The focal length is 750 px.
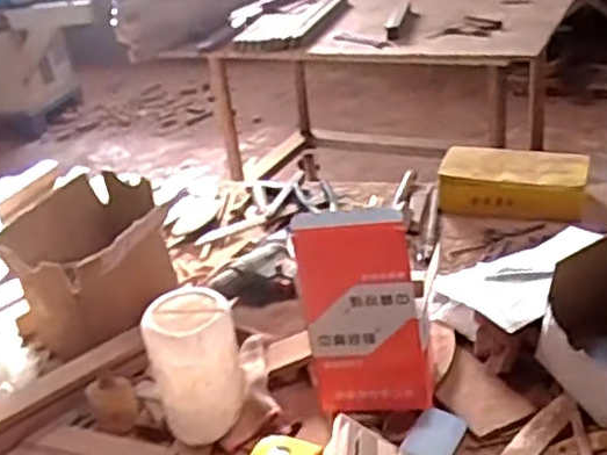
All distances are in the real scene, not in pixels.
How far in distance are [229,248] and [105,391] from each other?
0.39m

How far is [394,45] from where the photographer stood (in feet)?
6.10

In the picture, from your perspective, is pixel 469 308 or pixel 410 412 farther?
pixel 469 308

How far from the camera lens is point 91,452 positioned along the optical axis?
2.656ft

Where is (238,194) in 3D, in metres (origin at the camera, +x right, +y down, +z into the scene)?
(-0.116, -0.059, 1.332)

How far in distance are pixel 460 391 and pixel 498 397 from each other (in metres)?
0.04

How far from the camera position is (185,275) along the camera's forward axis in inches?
44.81

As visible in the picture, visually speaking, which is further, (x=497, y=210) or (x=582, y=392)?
(x=497, y=210)

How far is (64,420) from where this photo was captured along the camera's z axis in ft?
2.85

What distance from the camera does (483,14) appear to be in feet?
6.34

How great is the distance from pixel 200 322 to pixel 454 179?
1.948 feet

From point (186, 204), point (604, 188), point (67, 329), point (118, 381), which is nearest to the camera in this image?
point (118, 381)

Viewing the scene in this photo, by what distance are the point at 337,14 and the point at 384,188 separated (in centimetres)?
94.9

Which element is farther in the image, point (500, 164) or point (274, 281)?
point (500, 164)

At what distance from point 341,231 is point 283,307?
0.900ft

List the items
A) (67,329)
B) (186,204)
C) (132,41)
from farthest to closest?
(132,41), (186,204), (67,329)

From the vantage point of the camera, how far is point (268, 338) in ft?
3.10

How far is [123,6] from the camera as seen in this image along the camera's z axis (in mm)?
1937

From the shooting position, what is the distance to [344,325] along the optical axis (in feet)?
2.58

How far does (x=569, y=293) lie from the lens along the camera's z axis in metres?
0.79

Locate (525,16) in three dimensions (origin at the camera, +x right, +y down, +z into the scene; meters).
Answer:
(0.575, -0.546, 1.928)

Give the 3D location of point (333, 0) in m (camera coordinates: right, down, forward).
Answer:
(0.088, -0.662, 2.175)

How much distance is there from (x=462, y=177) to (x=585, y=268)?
45.7 cm
